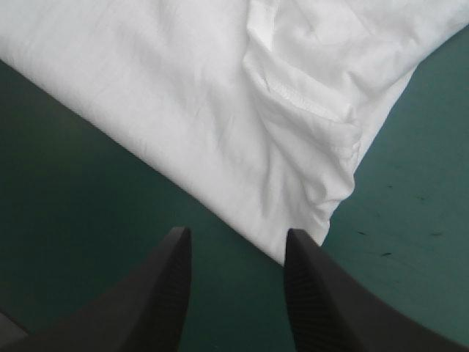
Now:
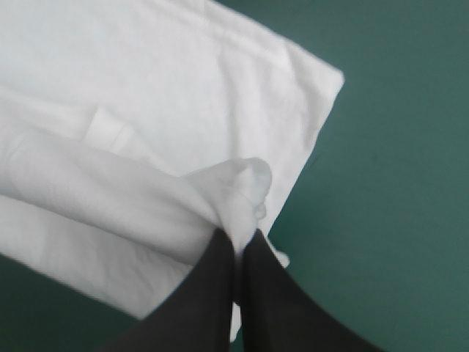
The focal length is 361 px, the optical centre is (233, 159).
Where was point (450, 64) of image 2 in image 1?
out of view
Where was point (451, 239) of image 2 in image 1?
out of view
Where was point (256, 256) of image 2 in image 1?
on the gripper
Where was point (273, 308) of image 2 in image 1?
on the gripper
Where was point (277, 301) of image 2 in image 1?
on the gripper
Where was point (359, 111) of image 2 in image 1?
out of view
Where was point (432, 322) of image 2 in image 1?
out of view
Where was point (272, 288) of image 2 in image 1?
on the gripper
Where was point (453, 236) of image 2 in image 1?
out of view
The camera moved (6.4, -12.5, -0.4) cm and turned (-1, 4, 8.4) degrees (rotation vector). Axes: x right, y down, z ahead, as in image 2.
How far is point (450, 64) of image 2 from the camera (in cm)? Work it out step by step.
Same point in image 1: out of view, so can't triangulate
Estimated depth ≈ 24.0 cm
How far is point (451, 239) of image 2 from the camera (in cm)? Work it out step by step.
Same point in image 1: out of view, so can't triangulate
Estimated depth ≈ 23.6 cm
